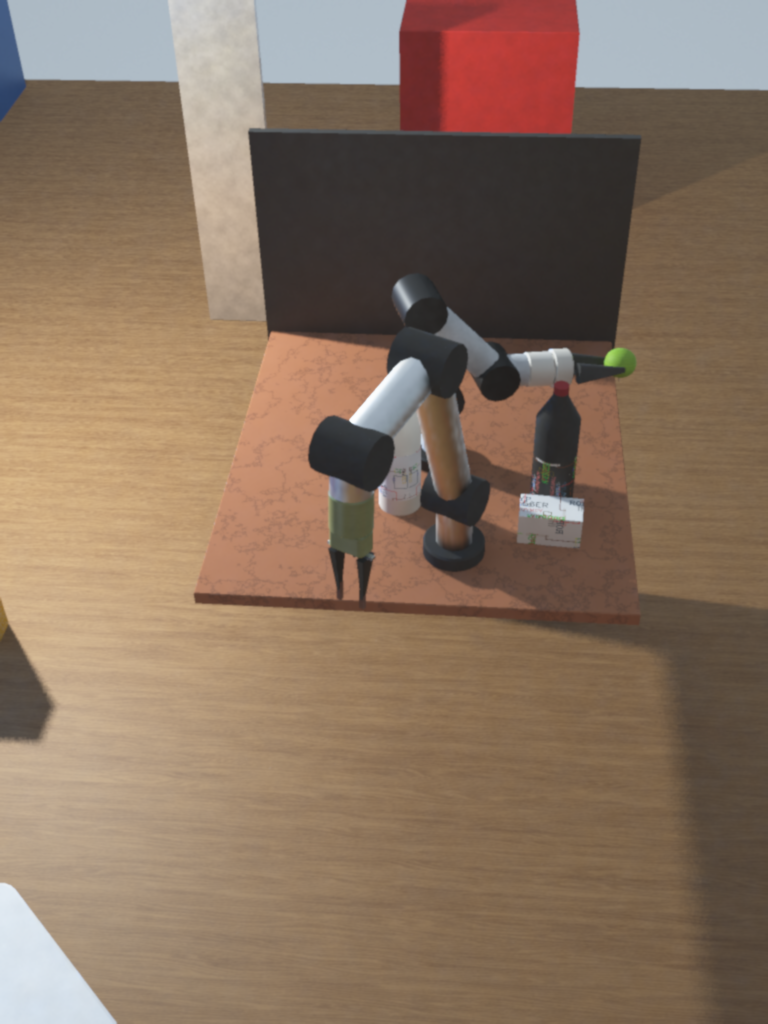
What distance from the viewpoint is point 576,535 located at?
2340 mm

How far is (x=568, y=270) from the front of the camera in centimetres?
281.6

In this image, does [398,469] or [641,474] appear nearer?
[398,469]

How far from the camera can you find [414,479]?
94.48 inches

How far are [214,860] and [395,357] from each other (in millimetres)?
1471

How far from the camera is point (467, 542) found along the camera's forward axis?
2.309 meters

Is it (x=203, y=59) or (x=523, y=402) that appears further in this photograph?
(x=203, y=59)

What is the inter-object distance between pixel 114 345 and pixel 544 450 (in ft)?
8.801

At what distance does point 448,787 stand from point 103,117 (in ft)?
15.170

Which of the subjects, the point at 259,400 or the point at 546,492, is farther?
the point at 259,400

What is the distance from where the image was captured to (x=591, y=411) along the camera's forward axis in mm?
2713

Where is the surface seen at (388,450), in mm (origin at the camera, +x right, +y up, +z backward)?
(7, 97, -1851)

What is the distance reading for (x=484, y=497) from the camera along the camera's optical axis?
7.410 ft

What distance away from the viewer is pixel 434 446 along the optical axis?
2.088 m

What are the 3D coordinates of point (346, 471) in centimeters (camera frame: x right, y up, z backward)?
(-5.8, 6.2, -181.7)

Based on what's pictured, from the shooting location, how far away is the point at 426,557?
233.3cm

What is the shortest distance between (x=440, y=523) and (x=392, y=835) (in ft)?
3.177

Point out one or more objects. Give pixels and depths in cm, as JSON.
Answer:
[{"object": "bottle", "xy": [556, 445], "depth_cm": 229.3}]
